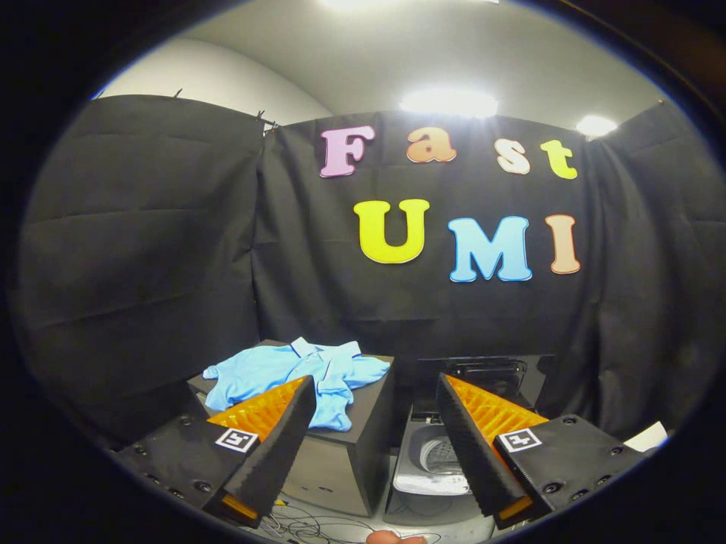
Prompt: Less than 1000 mm from the camera: is that where the light blue shirt at <299, 369> is? Return a boolean.
Response: true

Prompt: Check: the point at <441, 214> nearer than 2000 mm to camera? Return a boolean.
Response: true

Prompt: Estimate the camera's range to the point at <451, 134>. Measure in mm.
Response: 947 mm

Prompt: How far is the light blue shirt at <299, 369> to the point at <346, 228>? Measure in mm.
Response: 760 mm

Prompt: How far is the point at <377, 205> from me, looking through this camera? Measure in mm.
Response: 1029 mm

